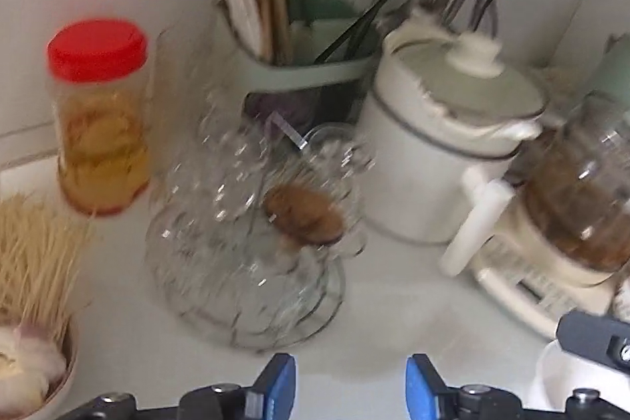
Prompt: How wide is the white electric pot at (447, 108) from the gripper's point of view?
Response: 16.0cm

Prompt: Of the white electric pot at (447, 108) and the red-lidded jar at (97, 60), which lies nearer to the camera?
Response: the red-lidded jar

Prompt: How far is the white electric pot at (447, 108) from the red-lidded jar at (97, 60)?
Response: 30.8cm

